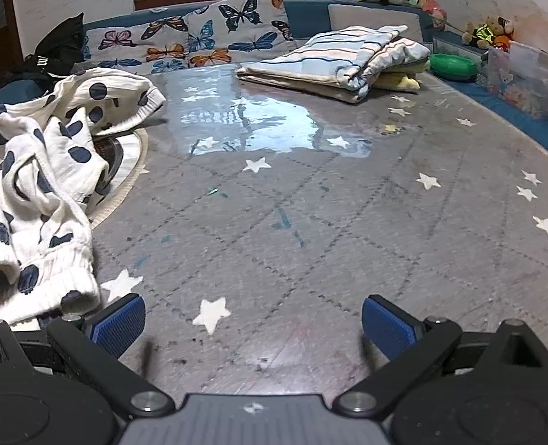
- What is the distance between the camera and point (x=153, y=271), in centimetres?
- Depth: 20.4 cm.
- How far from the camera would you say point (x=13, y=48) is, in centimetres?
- Roughly 166.1 cm from the viewpoint.
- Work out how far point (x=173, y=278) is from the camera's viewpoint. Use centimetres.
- The camera is 19.9 cm from point (x=173, y=278).
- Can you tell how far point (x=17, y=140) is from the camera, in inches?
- About 7.9 in.
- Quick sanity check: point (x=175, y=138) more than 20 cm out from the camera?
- Yes.
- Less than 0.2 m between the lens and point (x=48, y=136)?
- No.
